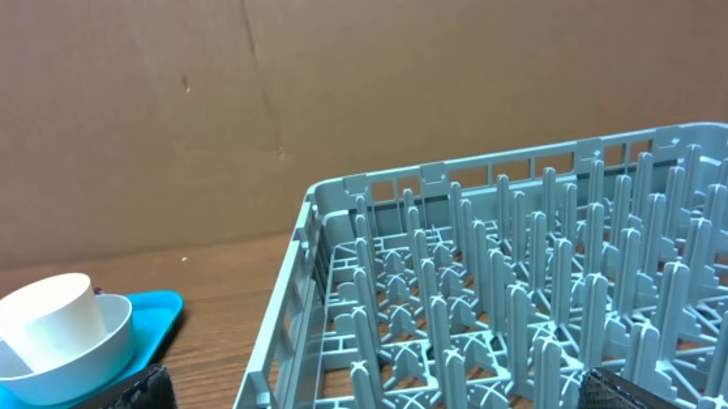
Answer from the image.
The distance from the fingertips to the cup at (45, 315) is 37.1 cm.
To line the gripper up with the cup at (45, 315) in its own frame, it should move 27.3 cm to the left and 13.4 cm down.
